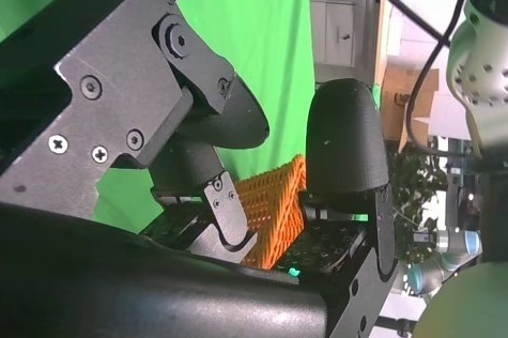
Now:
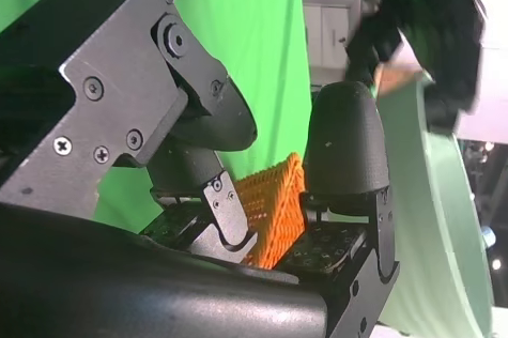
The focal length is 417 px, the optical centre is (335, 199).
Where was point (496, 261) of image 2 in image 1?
hidden
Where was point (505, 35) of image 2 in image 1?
out of view
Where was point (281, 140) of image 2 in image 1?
[286, 141]
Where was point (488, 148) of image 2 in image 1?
hidden
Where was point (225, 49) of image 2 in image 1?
[231, 50]
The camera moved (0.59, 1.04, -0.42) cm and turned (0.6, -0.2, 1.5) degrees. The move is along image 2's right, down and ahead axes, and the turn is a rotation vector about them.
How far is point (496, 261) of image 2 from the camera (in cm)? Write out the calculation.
Same point in image 1: hidden, so can't triangulate
Depth by eye: about 558.2 cm
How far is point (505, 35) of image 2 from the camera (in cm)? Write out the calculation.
Same point in image 1: out of view, so can't triangulate
Depth by eye: about 236.3 cm
